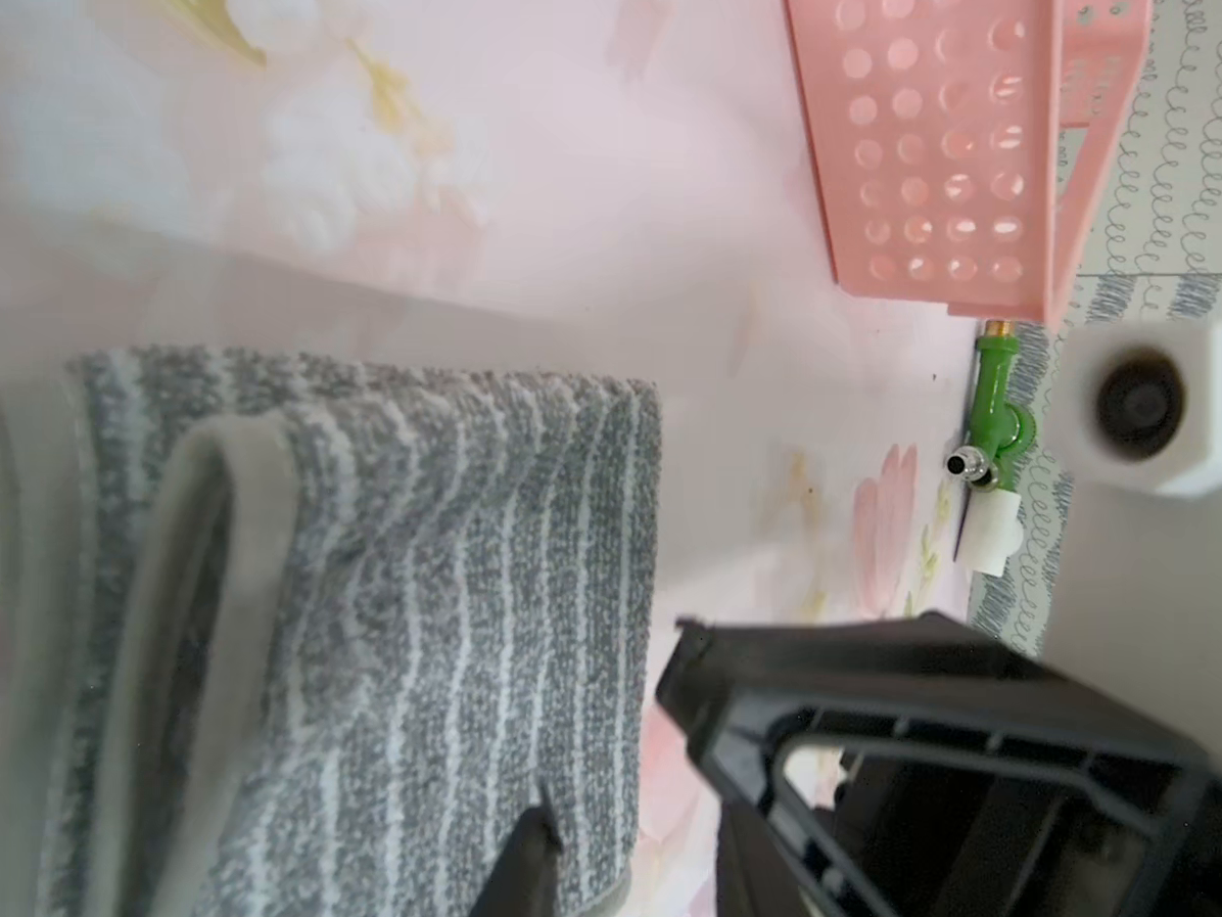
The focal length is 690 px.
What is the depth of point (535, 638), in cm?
14.8
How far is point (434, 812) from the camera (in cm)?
13.6
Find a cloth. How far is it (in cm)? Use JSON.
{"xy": [327, 563], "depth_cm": 10.3}
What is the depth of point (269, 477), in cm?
9.2
